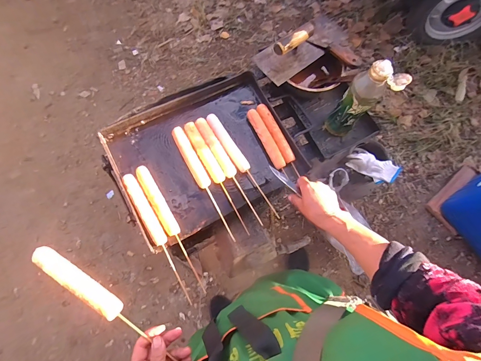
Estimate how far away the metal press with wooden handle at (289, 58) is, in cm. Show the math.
Opposite edges: (255, 64), (313, 25)
Actual size: about 17.1 cm
Size in pixels = sqrt((313 - 255)^2 + (64 - 25)^2) = 70 px
Focal length: about 280 px
Distance from the camera = focal length * actual size / size in pixels = 280 * 17.1 / 70 = 68.4 cm
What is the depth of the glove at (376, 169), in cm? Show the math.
Opposite edges: (350, 153), (395, 179)
Actual size: about 18.9 cm
Size in pixels = sqrt((395 - 350)^2 + (179 - 153)^2) = 52 px
Distance from the camera = focal length * actual size / size in pixels = 280 * 18.9 / 52 = 101.8 cm
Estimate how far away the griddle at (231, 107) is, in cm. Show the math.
Opposite edges: (122, 194), (277, 116)
Actual size: about 41.3 cm
Size in pixels = sqrt((277 - 122)^2 + (194 - 116)^2) = 174 px
Distance from the camera = focal length * actual size / size in pixels = 280 * 41.3 / 174 = 66.5 cm
